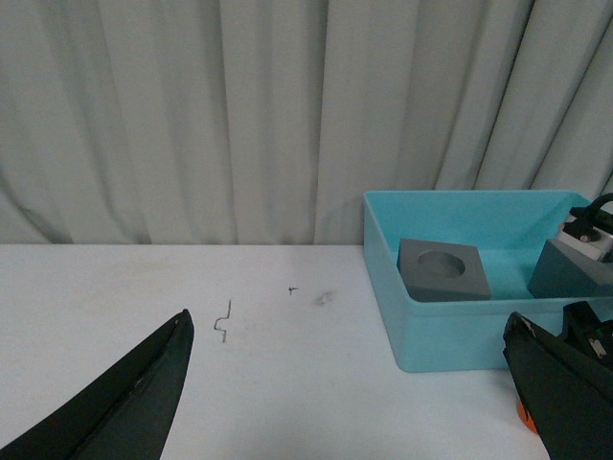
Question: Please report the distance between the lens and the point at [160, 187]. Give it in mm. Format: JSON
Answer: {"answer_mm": 526}

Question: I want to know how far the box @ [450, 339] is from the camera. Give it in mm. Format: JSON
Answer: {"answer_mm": 366}

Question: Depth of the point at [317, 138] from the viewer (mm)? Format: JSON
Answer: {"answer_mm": 502}

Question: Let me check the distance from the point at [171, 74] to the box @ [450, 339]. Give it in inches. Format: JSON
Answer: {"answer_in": 16.5}

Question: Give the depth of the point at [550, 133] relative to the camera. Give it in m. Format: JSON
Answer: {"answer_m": 0.506}

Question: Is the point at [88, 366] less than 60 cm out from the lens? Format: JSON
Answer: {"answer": true}

